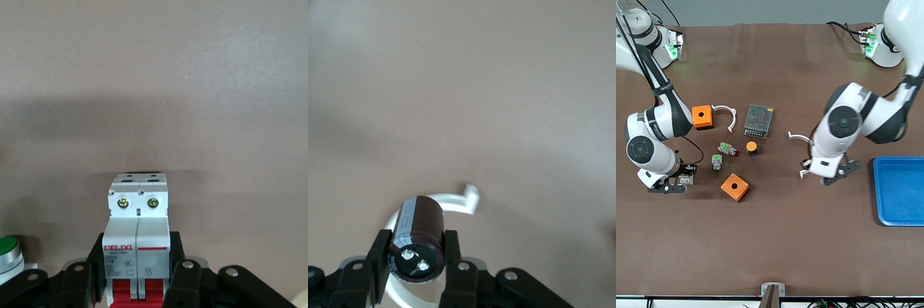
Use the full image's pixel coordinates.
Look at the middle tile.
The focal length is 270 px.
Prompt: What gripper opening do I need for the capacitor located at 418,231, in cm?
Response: My estimate is 2.6 centimeters.

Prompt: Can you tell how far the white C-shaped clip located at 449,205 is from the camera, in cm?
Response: 29.9 centimeters or so.

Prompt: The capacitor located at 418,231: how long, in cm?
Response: It's about 5.2 centimeters long.

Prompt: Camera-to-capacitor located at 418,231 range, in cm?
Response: 13.6 centimeters, roughly.

